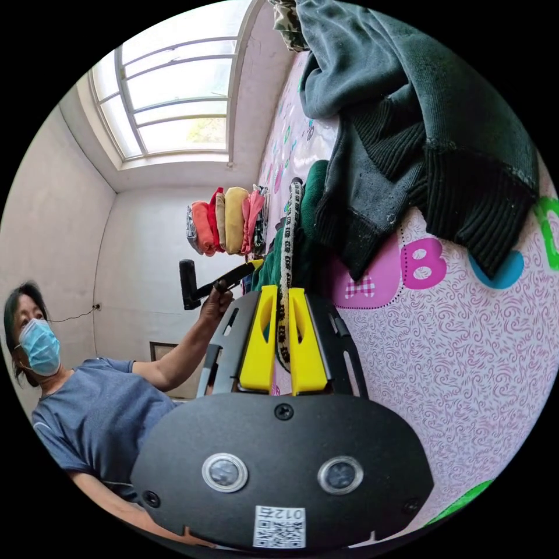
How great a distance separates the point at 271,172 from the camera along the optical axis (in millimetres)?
1079

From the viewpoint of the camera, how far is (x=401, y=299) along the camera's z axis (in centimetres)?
14.1

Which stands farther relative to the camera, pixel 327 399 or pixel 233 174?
pixel 233 174

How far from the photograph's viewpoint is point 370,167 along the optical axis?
0.165m

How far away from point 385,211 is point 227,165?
3134 mm

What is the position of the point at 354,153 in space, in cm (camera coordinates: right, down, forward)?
(11.5, -20.6, 19.1)

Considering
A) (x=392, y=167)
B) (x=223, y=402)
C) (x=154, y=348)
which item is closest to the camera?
(x=223, y=402)

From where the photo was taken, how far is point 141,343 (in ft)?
6.976

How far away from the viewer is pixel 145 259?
2.329m

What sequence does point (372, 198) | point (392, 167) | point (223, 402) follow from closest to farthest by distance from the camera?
point (223, 402) → point (392, 167) → point (372, 198)

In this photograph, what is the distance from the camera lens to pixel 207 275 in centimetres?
260.9

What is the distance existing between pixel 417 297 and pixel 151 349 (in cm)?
330.9

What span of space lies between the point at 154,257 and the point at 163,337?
140.9cm

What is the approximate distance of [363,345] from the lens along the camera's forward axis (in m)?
0.190

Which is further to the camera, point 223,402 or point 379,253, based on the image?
point 379,253

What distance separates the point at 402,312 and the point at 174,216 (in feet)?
11.496

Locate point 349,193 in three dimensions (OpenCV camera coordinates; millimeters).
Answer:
(102, -136, 208)

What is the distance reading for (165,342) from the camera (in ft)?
7.475

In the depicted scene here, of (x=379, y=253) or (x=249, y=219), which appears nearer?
(x=379, y=253)

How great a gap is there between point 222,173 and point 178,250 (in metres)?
1.626

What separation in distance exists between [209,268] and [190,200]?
149.9 centimetres

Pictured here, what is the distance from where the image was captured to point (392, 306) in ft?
0.499

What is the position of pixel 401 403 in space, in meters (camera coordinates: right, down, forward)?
(0.126, 0.124, 0.114)
